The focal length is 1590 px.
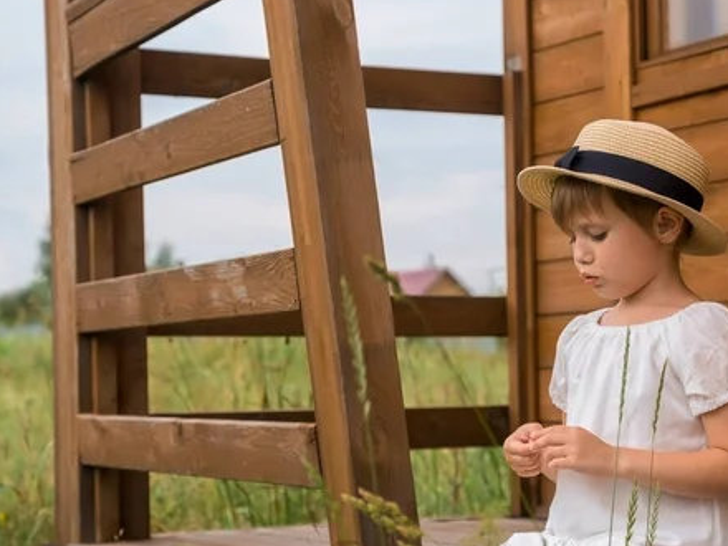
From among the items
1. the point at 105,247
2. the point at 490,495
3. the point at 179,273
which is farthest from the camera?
the point at 490,495

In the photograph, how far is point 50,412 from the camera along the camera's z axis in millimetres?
8347

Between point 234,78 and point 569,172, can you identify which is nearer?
point 569,172

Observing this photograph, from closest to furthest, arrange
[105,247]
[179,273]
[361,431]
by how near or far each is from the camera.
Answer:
[361,431]
[179,273]
[105,247]

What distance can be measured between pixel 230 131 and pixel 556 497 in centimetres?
127

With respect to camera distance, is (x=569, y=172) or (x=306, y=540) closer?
(x=569, y=172)

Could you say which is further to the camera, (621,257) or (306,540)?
(306,540)

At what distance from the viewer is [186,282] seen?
3.82m

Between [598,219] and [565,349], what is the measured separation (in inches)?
11.3

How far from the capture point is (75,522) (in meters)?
4.57

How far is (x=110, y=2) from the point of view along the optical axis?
434cm

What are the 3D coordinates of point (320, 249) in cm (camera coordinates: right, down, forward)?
(-9, -5, 312)

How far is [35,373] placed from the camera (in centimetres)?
1035

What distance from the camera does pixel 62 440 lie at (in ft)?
15.5

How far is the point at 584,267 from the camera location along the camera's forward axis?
2.60 m

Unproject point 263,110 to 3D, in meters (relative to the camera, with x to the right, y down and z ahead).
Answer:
(-0.21, -0.34, 3.35)

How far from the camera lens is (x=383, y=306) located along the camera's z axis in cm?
316

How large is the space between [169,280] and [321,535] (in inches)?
35.4

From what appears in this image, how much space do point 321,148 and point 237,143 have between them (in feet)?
1.26

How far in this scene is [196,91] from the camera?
4.75 m

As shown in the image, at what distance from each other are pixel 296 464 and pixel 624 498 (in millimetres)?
930

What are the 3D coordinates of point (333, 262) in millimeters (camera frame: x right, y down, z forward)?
(-60, -21, 3117)

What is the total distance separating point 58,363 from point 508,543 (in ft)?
7.88
